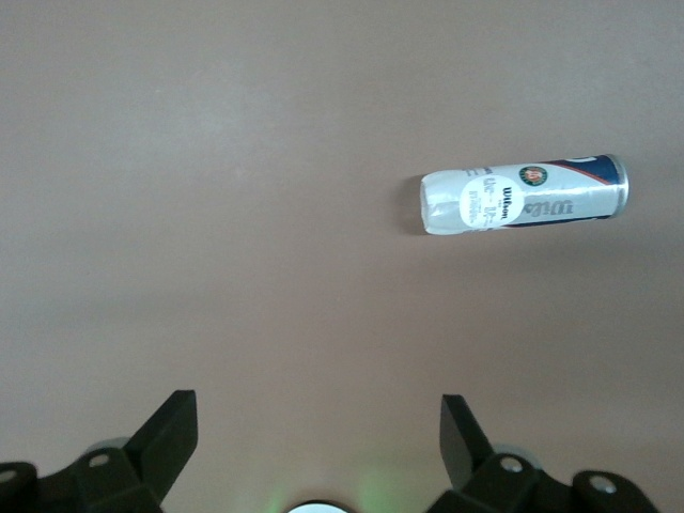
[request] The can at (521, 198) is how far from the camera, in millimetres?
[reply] Roughly 449 mm from the viewpoint.
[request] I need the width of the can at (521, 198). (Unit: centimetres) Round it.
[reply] My estimate is 7 cm.
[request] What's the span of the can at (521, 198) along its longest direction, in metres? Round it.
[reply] Approximately 0.22 m.
